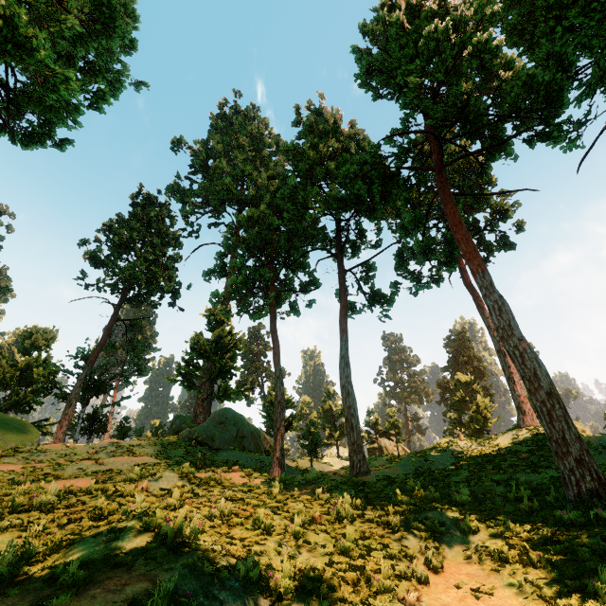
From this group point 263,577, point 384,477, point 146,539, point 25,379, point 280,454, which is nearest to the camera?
point 263,577

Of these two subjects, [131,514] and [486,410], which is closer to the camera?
[131,514]

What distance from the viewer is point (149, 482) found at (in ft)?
31.7

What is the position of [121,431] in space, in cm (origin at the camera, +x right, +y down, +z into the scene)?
(-1811, 1282, 3027)

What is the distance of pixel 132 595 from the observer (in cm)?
393

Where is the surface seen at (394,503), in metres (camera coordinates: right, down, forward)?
(2.81, 6.17, 9.33)

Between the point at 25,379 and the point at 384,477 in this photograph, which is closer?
the point at 384,477

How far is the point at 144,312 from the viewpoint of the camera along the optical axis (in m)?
66.7

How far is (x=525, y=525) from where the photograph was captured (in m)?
7.81

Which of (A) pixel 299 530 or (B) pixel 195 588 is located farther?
(A) pixel 299 530

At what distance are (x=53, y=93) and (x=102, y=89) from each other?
1308cm

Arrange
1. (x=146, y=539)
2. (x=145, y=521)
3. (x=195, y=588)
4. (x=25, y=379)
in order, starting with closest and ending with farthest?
(x=195, y=588) < (x=146, y=539) < (x=145, y=521) < (x=25, y=379)

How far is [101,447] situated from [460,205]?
24146 mm

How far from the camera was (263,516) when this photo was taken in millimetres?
7410

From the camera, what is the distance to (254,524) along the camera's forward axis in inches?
289

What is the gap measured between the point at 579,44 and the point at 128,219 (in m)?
38.3

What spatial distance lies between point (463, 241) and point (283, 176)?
56.8ft

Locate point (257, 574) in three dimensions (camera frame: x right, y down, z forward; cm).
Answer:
(-70, 413, 461)

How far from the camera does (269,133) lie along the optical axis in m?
50.2

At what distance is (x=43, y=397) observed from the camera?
27484 millimetres

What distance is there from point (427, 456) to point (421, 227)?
1264cm

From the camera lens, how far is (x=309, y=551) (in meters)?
6.57

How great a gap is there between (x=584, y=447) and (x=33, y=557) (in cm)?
1297
